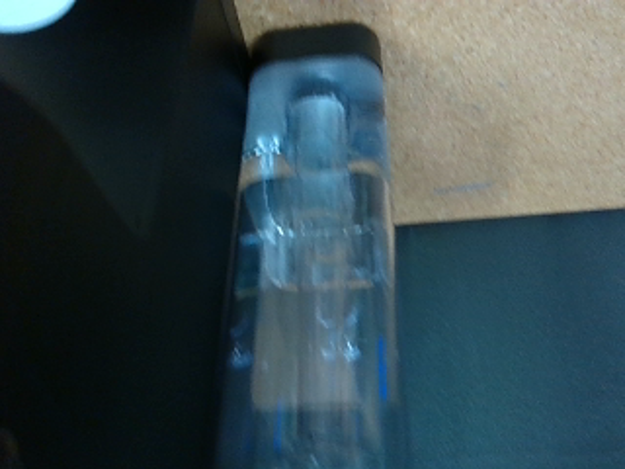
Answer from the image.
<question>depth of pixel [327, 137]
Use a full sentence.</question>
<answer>The estimated depth of pixel [327, 137] from the camera is 31.1 cm.</answer>
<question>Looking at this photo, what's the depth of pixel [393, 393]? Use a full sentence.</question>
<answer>Seen from the camera, pixel [393, 393] lies at a depth of 23.9 cm.</answer>
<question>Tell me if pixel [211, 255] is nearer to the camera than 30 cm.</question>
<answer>yes</answer>
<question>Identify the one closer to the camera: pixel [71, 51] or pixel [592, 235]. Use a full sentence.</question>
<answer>In the comparison between pixel [71, 51] and pixel [592, 235], the closer to the camera is pixel [71, 51].</answer>
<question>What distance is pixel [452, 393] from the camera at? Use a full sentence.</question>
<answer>Pixel [452, 393] is at a depth of 43.4 cm.</answer>
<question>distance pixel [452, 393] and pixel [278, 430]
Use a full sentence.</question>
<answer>The distance of pixel [452, 393] from pixel [278, 430] is about 24.1 cm.</answer>
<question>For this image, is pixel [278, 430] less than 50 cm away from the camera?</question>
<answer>yes</answer>
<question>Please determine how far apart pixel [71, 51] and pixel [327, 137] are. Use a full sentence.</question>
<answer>distance from pixel [71, 51] to pixel [327, 137] is roughly 12.8 cm</answer>
